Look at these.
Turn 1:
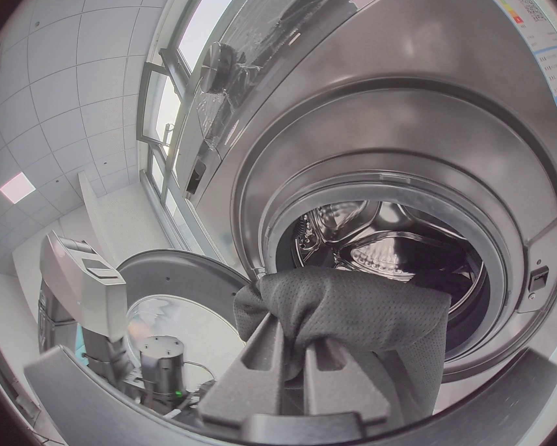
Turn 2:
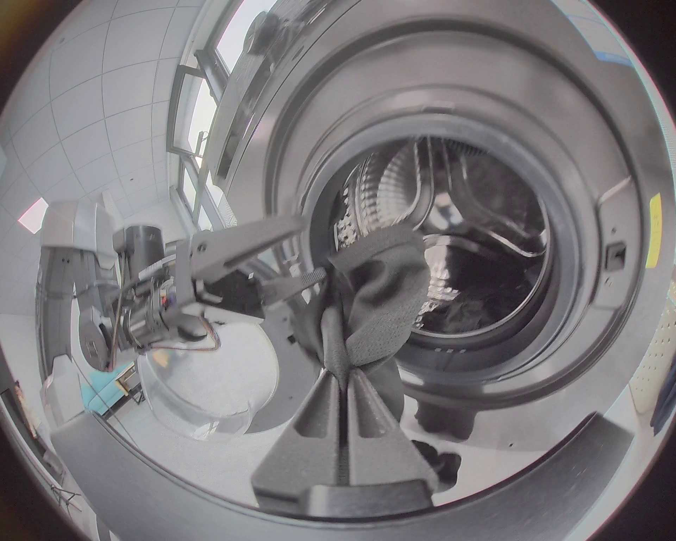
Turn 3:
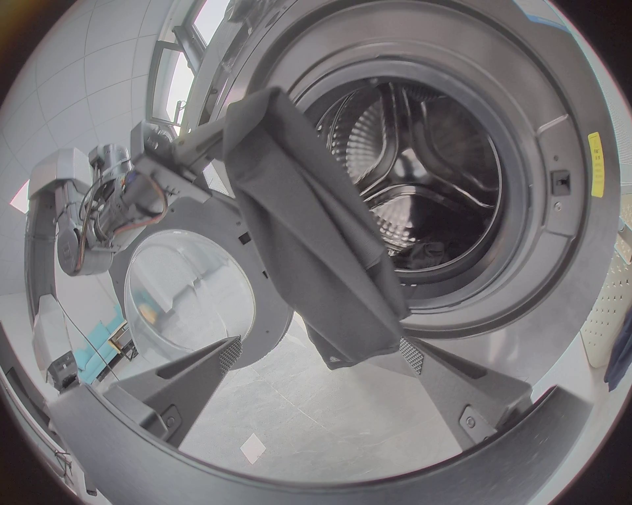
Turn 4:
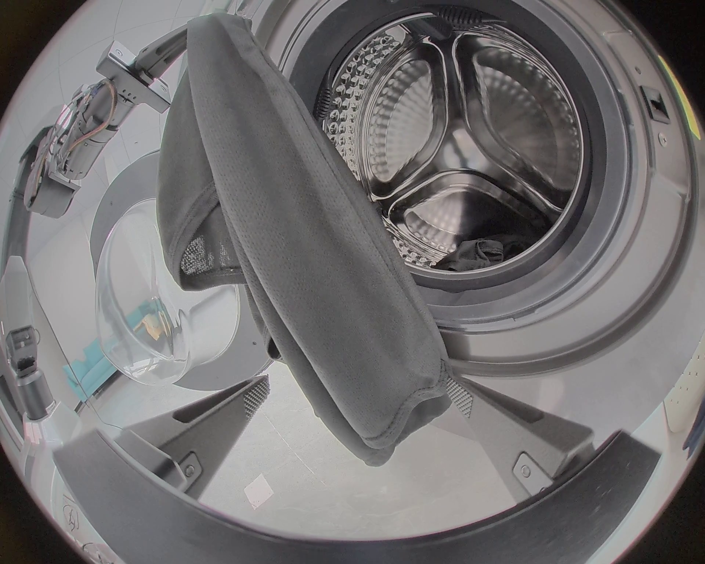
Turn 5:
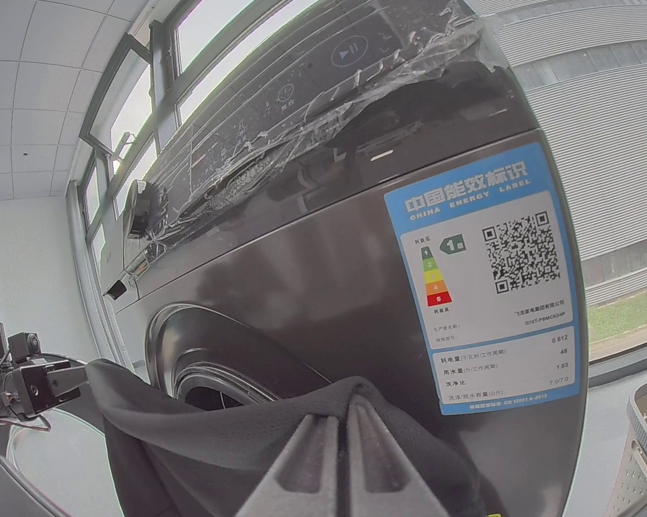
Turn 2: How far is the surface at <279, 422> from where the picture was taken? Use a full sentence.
The estimated depth of the surface at <279, 422> from the camera is 325 mm.
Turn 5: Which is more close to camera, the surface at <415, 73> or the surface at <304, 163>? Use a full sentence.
Comparing the surface at <415, 73> and the surface at <304, 163>, the smaller distance from the camera belongs to the surface at <415, 73>.
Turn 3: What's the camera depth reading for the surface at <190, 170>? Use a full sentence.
The z-distance from the camera to the surface at <190, 170> is 133 mm.
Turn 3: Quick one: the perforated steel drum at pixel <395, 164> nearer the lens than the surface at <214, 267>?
no
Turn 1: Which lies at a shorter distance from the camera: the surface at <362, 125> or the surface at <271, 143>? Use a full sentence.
Comparing how far the surface at <362, 125> and the surface at <271, 143> are from the camera, the nearer is the surface at <362, 125>.
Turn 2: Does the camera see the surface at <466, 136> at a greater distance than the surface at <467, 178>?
no
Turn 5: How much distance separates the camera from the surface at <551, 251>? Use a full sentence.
The camera is separated from the surface at <551, 251> by 69 mm.
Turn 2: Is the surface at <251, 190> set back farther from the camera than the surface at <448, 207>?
no
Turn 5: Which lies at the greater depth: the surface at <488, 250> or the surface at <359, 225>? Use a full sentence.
Of the surface at <488, 250> and the surface at <359, 225>, the one sitting further away is the surface at <359, 225>.
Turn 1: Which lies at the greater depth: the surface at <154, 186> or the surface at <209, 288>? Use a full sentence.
Comparing the surface at <154, 186> with the surface at <209, 288>, the object at greater depth is the surface at <154, 186>.
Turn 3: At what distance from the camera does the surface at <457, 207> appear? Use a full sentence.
The range from the camera to the surface at <457, 207> is 344 mm.
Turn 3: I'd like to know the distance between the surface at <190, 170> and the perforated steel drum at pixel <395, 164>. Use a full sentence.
The Euclidean distance from the surface at <190, 170> to the perforated steel drum at pixel <395, 164> measures 413 mm.
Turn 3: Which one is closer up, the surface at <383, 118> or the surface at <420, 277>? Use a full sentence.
Comparing the surface at <383, 118> with the surface at <420, 277>, the nearer to the camera is the surface at <420, 277>.
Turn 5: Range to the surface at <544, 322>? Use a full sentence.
The surface at <544, 322> lies at roughly 72 mm from the camera.
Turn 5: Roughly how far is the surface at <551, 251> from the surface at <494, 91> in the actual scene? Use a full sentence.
As the crow flies, the surface at <551, 251> to the surface at <494, 91> is 62 mm.
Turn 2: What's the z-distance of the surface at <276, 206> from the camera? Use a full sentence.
The distance from the camera to the surface at <276, 206> is 252 mm.
